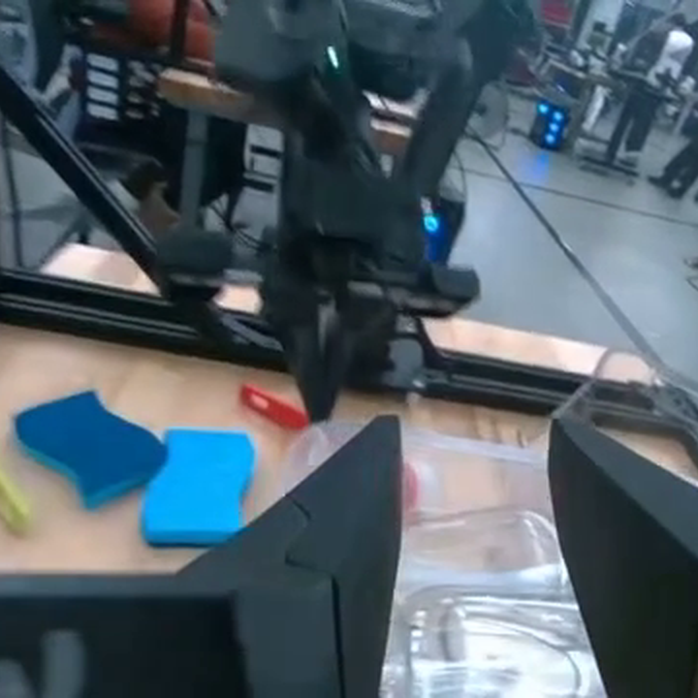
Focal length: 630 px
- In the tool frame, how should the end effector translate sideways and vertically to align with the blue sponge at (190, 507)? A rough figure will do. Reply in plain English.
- The in-plane displacement from the gripper axis to the blue sponge at (190, 507) amounts to 16 centimeters to the left and 20 centimeters down.
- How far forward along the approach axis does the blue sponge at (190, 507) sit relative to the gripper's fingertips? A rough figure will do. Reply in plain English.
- The gripper's remaining advance to be level with the blue sponge at (190, 507) is 27 centimeters.
